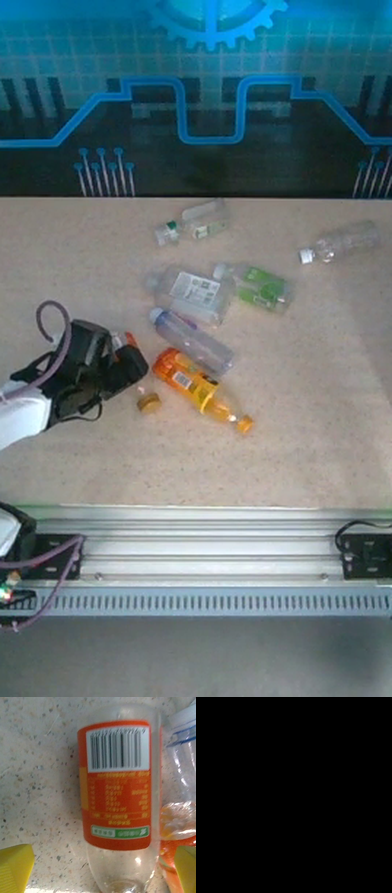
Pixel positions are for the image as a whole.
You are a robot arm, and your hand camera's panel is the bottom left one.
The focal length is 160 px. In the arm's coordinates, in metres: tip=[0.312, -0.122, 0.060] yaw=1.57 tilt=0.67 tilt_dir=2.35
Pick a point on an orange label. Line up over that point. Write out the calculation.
Orange label: pixel (116, 799)
Where the gripper would land: (75, 833)
Gap right in the image ≈ 0.006 m
Gap up in the image ≈ 0.032 m
Image right, in the arm's axes = (cos(yaw), sin(yaw)) = (cos(1.57), sin(1.57)) = (0.001, 1.000)
Image up, in the arm's axes = (-sin(yaw), cos(yaw)) = (-1.000, 0.001)
Move = gap right × image right + gap up × image up = 0.006 × (0.001, 1.000) + 0.032 × (-1.000, 0.001) = (-0.032, 0.006) m
Target = tip + move = (0.312, -0.122) + (-0.032, 0.006) = (0.280, -0.116) m
Length of the move = √((-0.032)² + 0.006²) = 0.033 m
Lined up already (within 0.02 m)? 0.033 ≥ 0.02, so no
